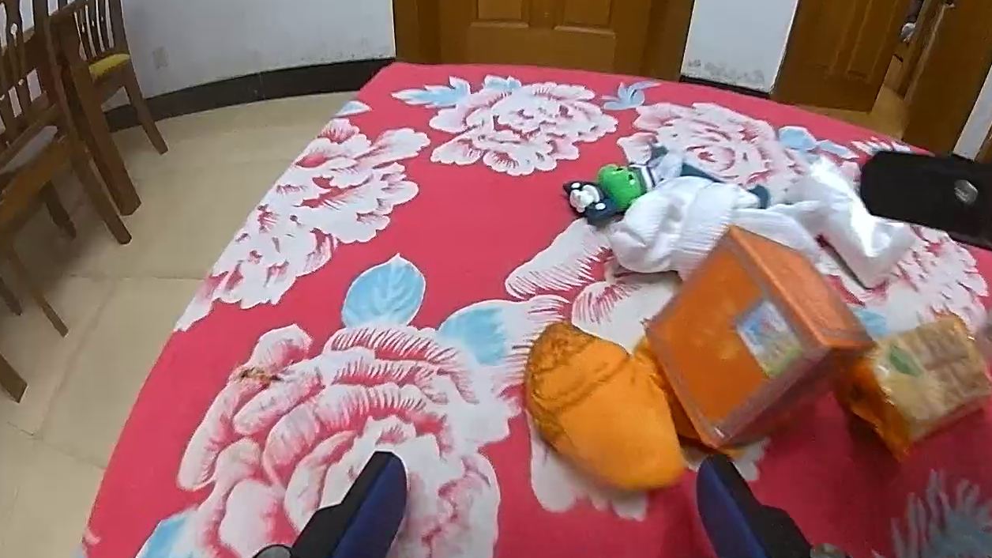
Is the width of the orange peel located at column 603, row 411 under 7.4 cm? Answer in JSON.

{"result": true}

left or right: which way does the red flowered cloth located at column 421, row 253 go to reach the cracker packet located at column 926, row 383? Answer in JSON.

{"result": "right"}

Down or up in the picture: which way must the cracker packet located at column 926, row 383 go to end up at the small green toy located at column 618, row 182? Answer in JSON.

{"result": "up"}

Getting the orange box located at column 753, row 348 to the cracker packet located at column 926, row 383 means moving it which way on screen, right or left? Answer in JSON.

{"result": "right"}

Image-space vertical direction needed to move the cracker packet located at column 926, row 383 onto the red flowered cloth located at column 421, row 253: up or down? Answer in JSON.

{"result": "up"}

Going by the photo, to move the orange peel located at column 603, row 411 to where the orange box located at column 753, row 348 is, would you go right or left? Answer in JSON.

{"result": "right"}

